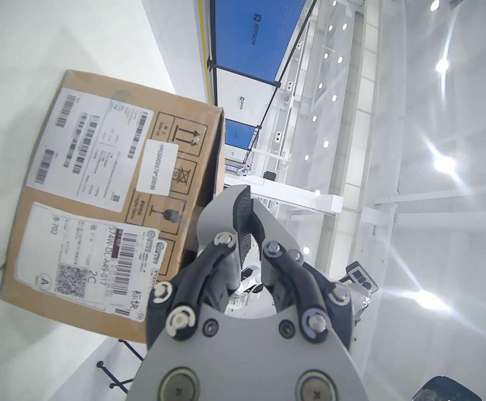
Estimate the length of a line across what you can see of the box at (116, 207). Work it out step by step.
True size ≈ 22.3 cm
Opposite edges: (82, 328), (151, 88)
Apparent size = √((151 − 82)² + (328 − 88)²) = 250 px
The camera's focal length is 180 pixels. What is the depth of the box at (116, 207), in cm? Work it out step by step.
Distance = focal length × true size / apparent size = 180 × 22.3 / 250 = 16.1 cm
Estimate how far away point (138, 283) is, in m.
0.147
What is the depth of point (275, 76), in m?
2.610
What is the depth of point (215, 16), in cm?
196.7
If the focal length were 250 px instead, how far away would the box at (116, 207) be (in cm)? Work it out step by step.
Distance = focal length × true size / apparent size = 250 × 22.3 / 250 = 22.3 cm
